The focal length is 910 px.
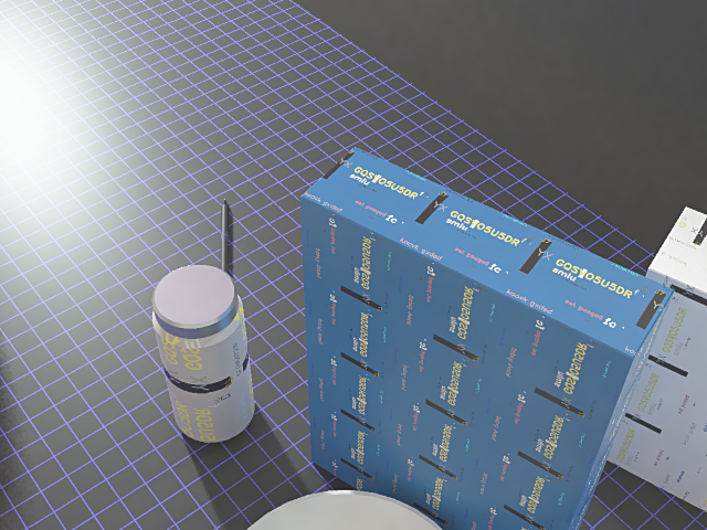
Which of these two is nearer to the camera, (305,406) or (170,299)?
(170,299)

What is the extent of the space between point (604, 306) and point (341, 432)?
0.253 m

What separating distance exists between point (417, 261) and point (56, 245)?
0.491m

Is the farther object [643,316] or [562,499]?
[562,499]

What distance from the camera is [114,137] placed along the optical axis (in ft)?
3.167

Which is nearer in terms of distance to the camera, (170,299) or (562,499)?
(562,499)

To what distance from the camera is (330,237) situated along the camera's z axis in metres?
0.507

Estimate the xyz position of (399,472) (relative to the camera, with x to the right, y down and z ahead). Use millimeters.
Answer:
(31, 142, 628)

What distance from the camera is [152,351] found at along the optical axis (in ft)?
2.531

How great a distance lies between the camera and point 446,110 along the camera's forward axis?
1003 millimetres

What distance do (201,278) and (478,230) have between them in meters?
0.231

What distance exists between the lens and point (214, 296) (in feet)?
2.048

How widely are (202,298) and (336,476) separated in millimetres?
177

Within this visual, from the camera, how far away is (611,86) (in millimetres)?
967

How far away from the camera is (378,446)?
2.045ft

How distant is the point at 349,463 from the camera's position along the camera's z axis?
664 millimetres

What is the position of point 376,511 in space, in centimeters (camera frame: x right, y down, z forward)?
(1.6, 17.1, 63.5)

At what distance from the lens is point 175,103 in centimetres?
100.7

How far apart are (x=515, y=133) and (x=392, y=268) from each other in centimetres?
67.9

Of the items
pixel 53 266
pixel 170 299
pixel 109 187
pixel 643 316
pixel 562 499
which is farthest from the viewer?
pixel 109 187

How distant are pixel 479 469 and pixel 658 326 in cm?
15.7

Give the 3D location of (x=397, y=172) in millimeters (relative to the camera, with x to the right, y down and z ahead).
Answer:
(25, -52, 514)

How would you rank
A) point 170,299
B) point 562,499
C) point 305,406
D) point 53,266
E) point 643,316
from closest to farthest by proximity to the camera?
point 643,316
point 562,499
point 170,299
point 305,406
point 53,266
